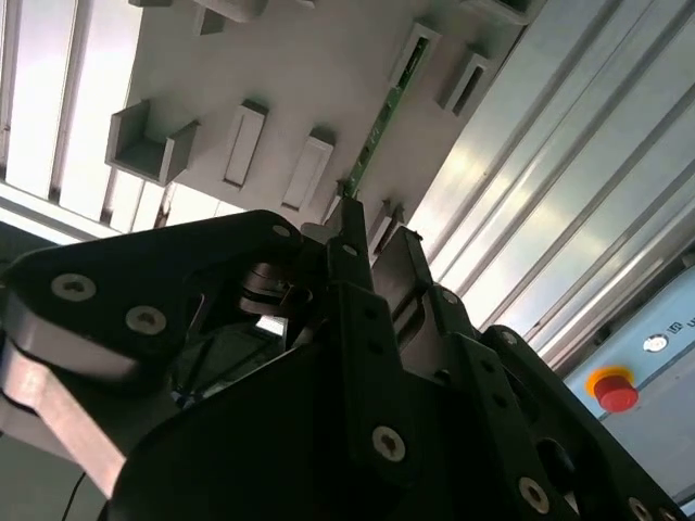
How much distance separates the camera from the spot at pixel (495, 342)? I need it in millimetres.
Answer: Somewhere near 119 mm.
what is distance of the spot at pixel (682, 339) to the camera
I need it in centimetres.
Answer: 32.3 cm.
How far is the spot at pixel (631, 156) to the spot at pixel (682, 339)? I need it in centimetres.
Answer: Roughly 14.9 cm.
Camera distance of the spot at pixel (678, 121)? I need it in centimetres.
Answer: That's 27.5 cm.
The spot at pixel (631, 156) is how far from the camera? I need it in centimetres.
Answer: That's 28.8 cm.
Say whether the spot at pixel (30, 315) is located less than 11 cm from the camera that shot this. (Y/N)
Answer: Y
